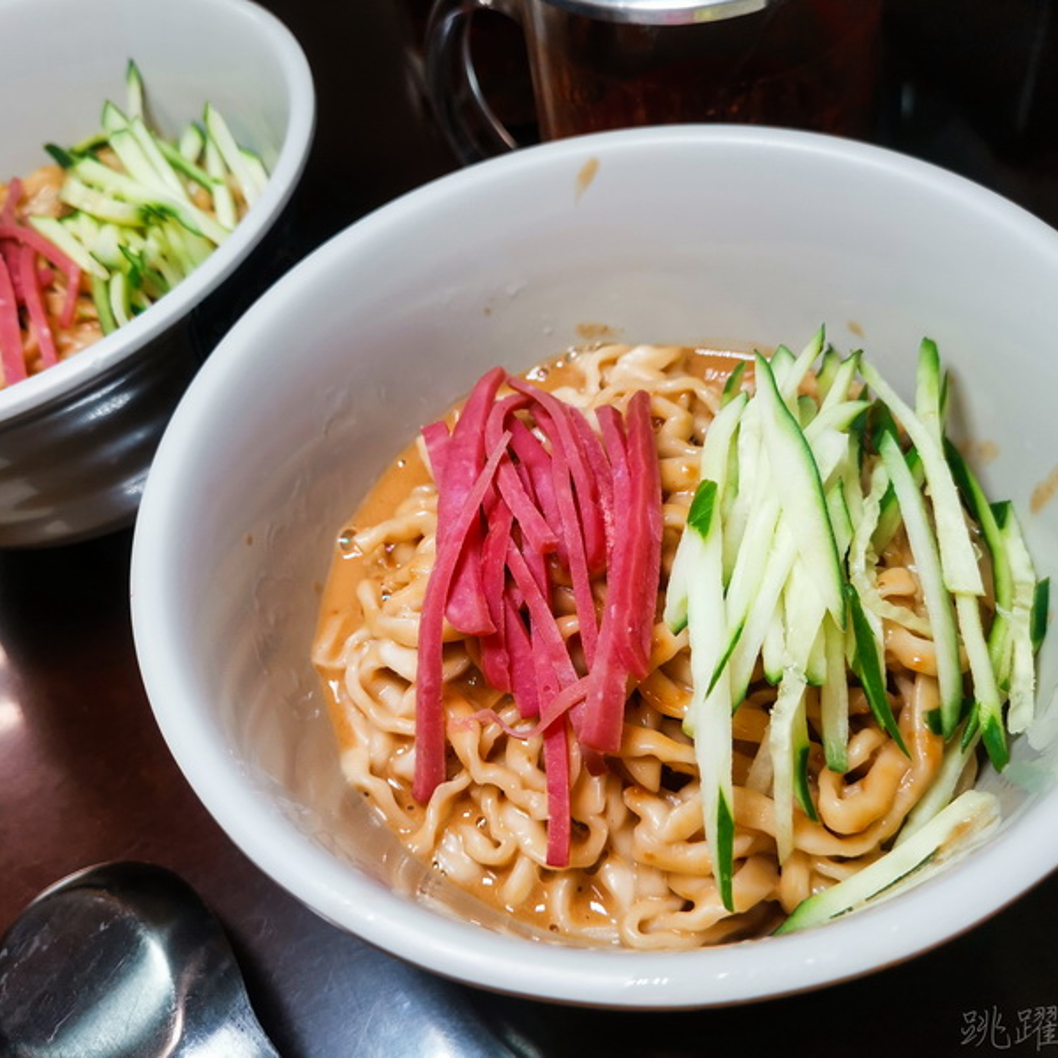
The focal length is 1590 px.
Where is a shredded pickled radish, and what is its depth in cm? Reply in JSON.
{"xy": [526, 556], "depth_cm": 26.9}
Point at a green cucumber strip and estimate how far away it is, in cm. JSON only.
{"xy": [706, 660], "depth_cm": 25.1}
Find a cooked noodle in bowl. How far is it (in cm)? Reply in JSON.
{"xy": [653, 757], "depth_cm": 26.1}
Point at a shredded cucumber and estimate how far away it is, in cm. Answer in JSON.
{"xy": [833, 612], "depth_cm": 25.2}
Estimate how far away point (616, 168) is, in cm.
29.2
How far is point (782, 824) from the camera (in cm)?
24.7
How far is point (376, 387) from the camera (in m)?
0.30
